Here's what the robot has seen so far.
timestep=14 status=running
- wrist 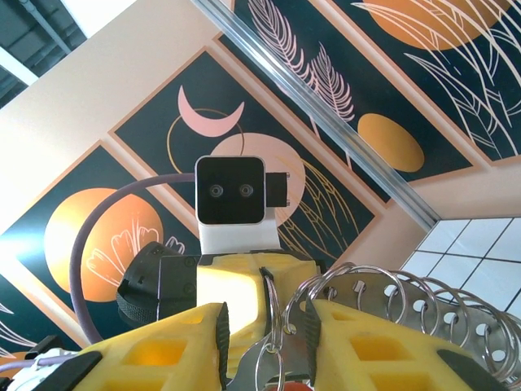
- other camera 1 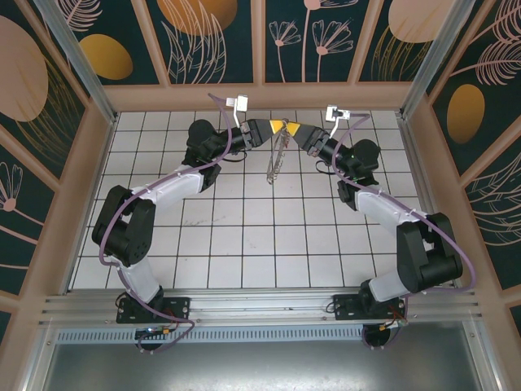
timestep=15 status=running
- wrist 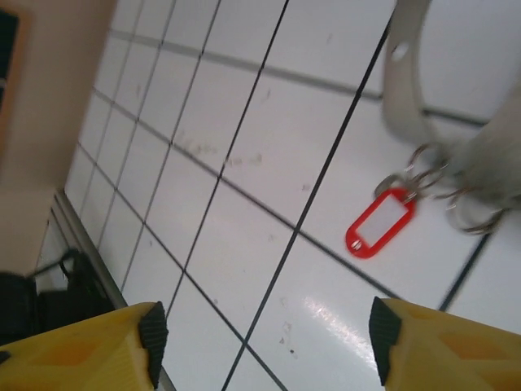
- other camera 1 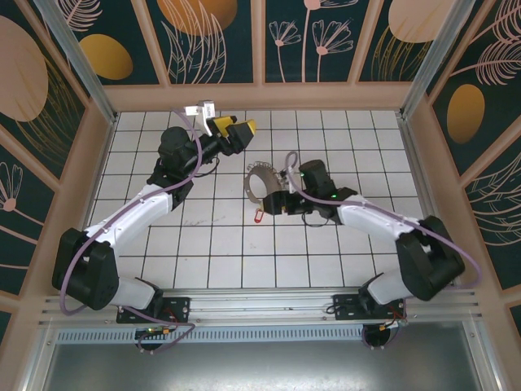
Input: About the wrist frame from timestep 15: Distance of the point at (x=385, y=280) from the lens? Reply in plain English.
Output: 0.182 metres.
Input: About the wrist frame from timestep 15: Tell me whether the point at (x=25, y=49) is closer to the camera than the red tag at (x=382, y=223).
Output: no
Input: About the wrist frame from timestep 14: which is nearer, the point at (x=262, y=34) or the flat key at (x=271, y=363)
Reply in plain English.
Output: Pretty sure it's the flat key at (x=271, y=363).
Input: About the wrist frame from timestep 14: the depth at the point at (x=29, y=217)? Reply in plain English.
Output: Somewhere near 0.715 metres.
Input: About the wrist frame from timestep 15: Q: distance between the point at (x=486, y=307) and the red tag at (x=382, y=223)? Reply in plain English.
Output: I get 0.064 metres.
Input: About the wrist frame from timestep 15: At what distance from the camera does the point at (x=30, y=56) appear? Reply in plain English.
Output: Maybe 0.527 metres.
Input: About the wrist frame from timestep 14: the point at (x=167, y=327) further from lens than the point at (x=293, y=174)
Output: no
